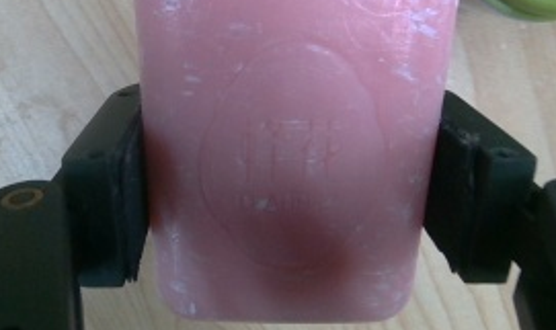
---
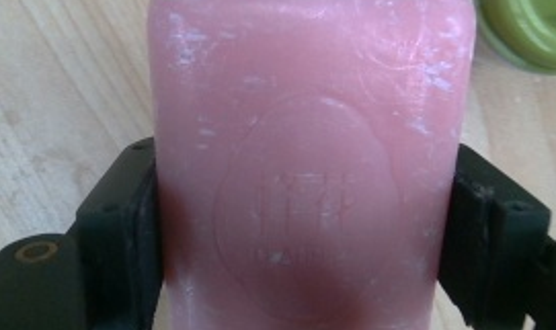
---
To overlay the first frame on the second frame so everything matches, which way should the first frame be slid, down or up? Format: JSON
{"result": "down"}
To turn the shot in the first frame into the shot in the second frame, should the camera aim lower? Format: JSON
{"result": "no"}
